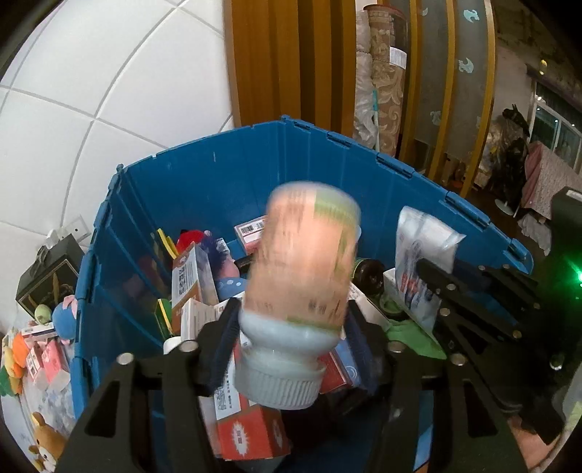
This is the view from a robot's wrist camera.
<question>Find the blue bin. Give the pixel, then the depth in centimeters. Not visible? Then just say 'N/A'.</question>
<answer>(204, 182), 47.6 centimetres</answer>
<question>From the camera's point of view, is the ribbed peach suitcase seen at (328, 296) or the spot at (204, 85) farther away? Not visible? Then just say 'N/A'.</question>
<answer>N/A</answer>
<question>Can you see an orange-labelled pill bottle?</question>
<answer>Yes</answer>
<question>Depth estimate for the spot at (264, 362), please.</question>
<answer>About 8.3 centimetres</answer>
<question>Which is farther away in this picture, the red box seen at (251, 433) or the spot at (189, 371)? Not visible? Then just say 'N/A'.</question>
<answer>The red box seen at (251, 433)</answer>
